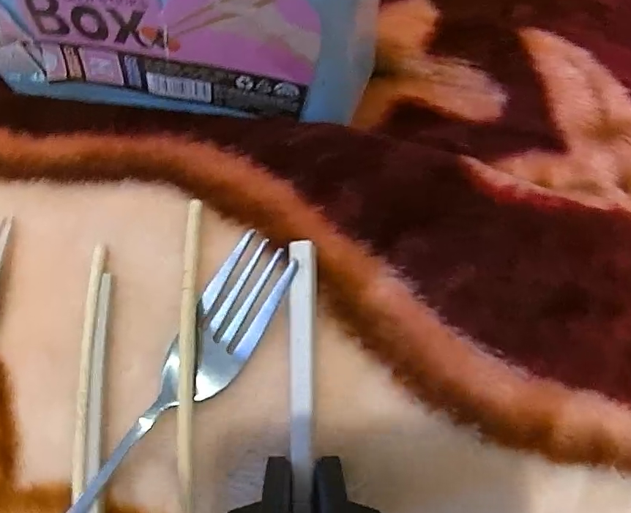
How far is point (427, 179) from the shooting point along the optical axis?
14.9cm

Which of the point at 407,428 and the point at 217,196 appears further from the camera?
the point at 217,196

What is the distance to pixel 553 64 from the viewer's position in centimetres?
17.2

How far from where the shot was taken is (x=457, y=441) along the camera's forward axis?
0.385ft

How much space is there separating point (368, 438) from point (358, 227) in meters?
0.065

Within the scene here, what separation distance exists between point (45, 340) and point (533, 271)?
0.168m

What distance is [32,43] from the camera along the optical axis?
0.144 m

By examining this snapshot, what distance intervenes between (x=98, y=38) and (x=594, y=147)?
0.200 m

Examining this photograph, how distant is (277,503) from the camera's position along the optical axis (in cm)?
8.8

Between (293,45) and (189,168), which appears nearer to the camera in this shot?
(293,45)

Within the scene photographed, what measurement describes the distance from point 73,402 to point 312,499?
0.085 m

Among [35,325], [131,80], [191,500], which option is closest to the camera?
[191,500]

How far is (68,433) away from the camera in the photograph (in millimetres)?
124

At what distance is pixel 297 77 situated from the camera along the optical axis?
14.5cm

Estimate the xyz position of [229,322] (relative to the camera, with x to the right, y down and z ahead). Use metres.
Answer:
(-0.026, 0.020, 0.133)

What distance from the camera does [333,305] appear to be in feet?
0.441

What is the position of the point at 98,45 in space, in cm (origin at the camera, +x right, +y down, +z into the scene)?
(-7.8, -8.4, 14.2)

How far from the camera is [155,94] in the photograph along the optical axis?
16.4cm

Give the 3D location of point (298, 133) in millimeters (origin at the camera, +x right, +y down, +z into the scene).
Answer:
(-6, -45, 160)

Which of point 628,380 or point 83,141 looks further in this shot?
point 83,141

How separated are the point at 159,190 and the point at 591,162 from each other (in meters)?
0.174

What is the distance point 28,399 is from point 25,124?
130 millimetres

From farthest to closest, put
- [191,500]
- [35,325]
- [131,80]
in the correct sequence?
[131,80] → [35,325] → [191,500]
